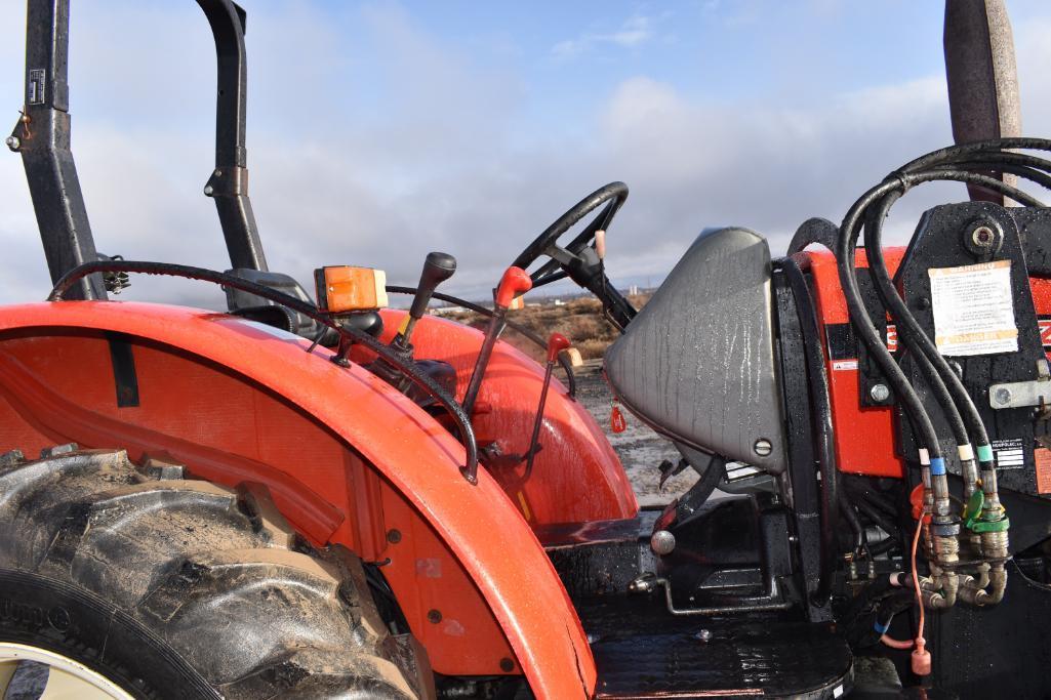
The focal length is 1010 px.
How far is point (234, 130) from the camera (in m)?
3.394
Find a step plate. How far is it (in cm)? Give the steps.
Pixel: (713, 661)
Edges: (589, 639), (849, 667)
Size in pixels = sqrt((849 - 589)^2 + (667 - 639)^2) = 262 px
True size ≈ 62.3 cm
Depth = focal length * true size / size in pixels = 1010 * 62.3 / 262 = 240.2 cm
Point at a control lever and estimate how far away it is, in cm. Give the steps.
Pixel: (495, 328)
Edges: (463, 411), (519, 266)
Size in pixels = sqrt((519 - 463)^2 + (411 - 266)^2) = 155 px
True size ≈ 37.3 cm
Depth = focal length * true size / size in pixels = 1010 * 37.3 / 155 = 243.1 cm
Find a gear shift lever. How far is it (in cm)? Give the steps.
Pixel: (423, 294)
Edges: (397, 348), (445, 253)
Size in pixels = sqrt((445 - 397)^2 + (348 - 253)^2) = 106 px
True size ≈ 24.1 cm
Depth = focal length * true size / size in pixels = 1010 * 24.1 / 106 = 229.6 cm
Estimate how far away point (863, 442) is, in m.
2.449
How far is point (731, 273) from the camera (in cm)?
248.2
